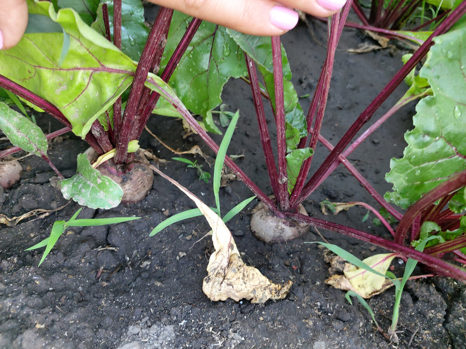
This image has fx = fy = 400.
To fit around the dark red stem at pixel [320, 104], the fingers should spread 0.4 inches.
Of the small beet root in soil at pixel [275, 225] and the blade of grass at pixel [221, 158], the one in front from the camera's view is the blade of grass.
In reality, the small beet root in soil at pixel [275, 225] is 2.1 inches wide.
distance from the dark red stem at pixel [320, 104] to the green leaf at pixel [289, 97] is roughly 1.0 inches
